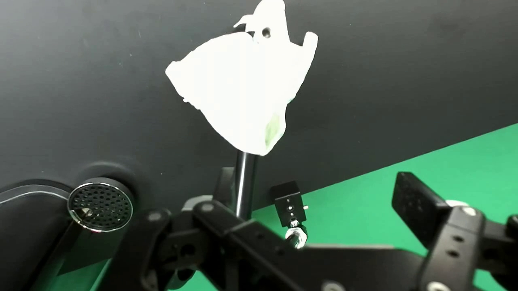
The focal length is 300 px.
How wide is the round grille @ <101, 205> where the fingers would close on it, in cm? 8.9 centimetres
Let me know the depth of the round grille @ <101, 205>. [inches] 17.4 inches
